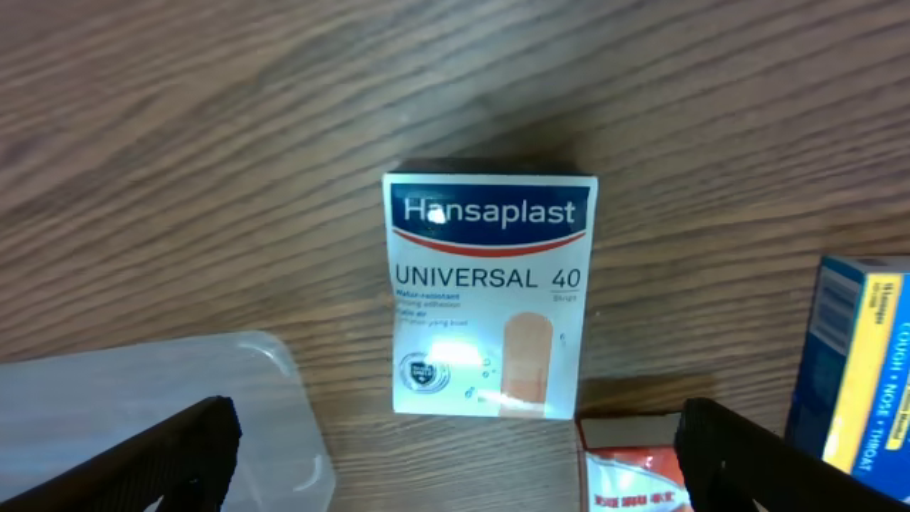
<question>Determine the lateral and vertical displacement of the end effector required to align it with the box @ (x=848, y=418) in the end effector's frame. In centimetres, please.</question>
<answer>16.8 cm to the right, 7.3 cm down</answer>
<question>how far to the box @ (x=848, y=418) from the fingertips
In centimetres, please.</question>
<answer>19.9 cm</answer>
